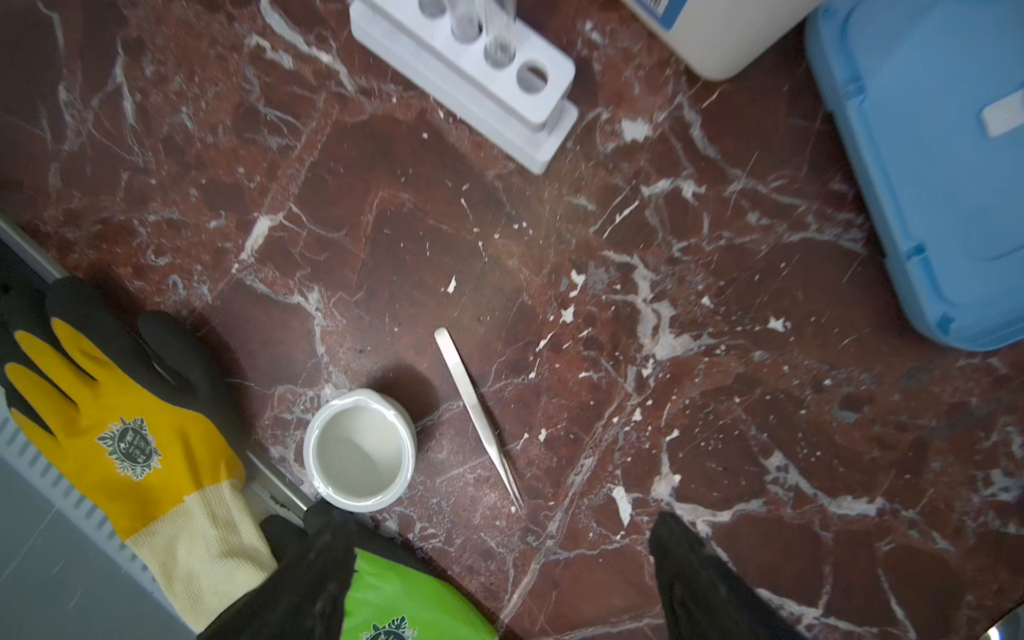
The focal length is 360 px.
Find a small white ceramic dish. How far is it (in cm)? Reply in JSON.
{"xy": [360, 434], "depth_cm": 24.7}
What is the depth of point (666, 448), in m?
0.254
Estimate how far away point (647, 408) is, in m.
0.253
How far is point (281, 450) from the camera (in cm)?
26.4
